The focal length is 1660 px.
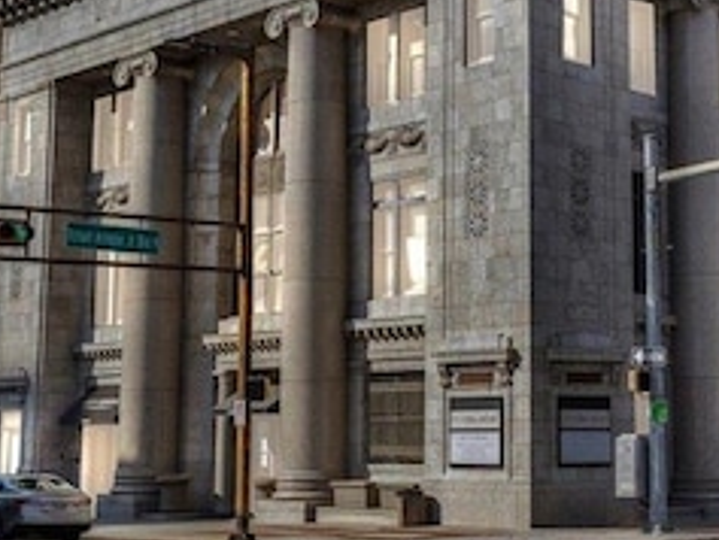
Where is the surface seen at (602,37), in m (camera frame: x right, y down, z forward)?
(5.84, -5.59, 39.55)

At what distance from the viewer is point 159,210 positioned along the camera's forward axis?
49779mm

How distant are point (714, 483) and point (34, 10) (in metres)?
28.7

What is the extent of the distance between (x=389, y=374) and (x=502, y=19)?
9693 millimetres

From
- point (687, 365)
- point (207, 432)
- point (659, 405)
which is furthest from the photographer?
point (207, 432)

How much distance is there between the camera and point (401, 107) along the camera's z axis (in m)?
43.0

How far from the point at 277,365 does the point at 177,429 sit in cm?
554

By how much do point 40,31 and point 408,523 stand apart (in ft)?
83.0

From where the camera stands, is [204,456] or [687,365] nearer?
[687,365]

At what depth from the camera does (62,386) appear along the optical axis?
53.7 meters

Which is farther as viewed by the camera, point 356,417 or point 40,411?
point 40,411

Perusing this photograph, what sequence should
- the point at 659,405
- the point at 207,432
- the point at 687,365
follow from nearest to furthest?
the point at 659,405 < the point at 687,365 < the point at 207,432

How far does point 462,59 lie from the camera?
39.6 metres

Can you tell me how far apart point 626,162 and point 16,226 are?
14.6m

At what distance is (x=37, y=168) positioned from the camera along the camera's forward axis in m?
55.4

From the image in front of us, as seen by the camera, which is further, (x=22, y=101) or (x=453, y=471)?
(x=22, y=101)

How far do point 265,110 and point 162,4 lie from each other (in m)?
4.65

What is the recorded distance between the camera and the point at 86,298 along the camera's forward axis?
5446 centimetres

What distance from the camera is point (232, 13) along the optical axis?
1851 inches

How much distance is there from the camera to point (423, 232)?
138 feet

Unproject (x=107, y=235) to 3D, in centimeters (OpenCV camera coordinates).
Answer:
(-522, -75, 3548)

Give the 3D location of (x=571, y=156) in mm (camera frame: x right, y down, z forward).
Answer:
(4939, -2641, 38386)

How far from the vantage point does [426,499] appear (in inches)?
1526
